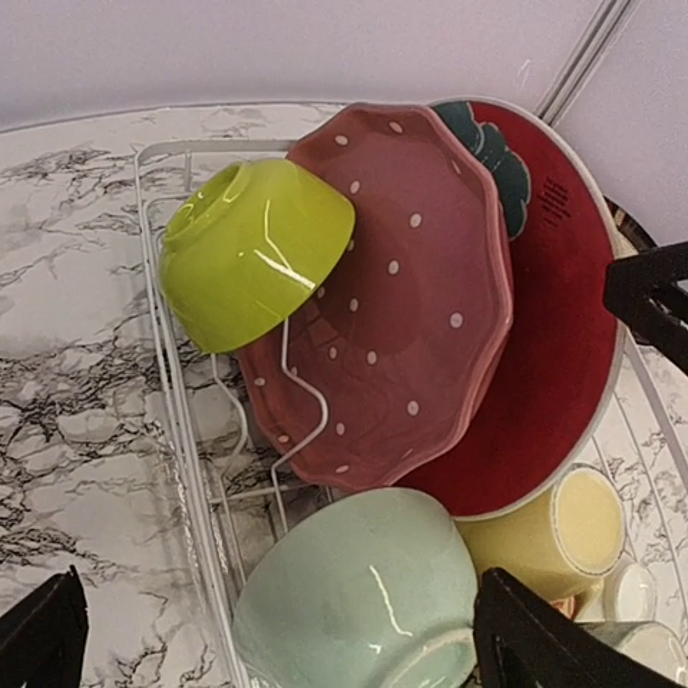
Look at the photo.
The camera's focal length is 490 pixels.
**If this photo were mirrored side-to-side, on which side of centre would the yellow mug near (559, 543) be: right or left?**
left

**If this image were projected onto a see-through screen, is the yellow mug on the right or left for viewers behind the screen?**
left

